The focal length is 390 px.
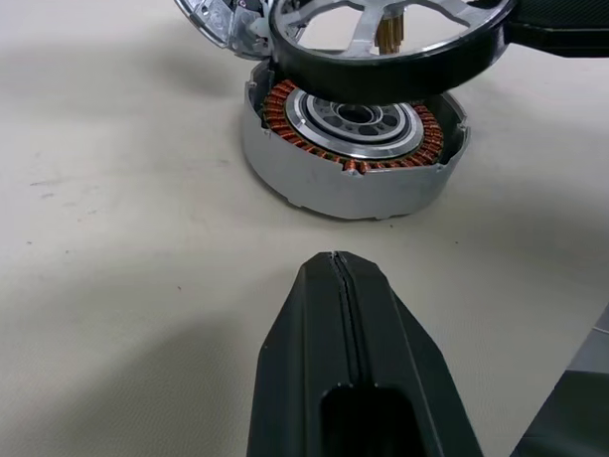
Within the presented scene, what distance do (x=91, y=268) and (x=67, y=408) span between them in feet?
0.142

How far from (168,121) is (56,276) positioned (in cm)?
9.0

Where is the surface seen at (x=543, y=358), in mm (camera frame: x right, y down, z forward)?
(74, 40, 120)

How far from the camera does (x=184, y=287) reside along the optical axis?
0.121 meters

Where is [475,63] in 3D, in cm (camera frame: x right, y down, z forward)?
(5.1, -4.9, 11.7)

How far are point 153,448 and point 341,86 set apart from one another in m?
0.112

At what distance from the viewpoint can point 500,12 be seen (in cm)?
11.5

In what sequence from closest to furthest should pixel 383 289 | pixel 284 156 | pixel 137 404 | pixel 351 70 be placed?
pixel 383 289 < pixel 137 404 < pixel 351 70 < pixel 284 156

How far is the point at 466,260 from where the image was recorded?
142 millimetres

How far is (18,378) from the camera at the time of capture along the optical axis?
0.324 feet

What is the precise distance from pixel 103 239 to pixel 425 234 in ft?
0.378

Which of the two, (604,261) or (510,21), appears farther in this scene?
(604,261)

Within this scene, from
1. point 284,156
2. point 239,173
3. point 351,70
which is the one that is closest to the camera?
point 351,70

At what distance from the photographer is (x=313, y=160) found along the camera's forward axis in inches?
5.22

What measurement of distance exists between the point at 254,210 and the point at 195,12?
77 mm

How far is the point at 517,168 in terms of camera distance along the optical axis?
18.5 centimetres

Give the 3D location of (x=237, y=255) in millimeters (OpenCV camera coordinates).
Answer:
(-22, 9, 132)

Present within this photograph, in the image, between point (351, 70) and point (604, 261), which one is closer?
point (351, 70)

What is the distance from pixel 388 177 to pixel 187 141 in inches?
3.58

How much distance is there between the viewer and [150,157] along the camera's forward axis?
162 millimetres

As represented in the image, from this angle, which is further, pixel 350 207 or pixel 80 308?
pixel 350 207

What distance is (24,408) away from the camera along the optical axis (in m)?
0.094

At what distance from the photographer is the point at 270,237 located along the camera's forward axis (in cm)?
14.0
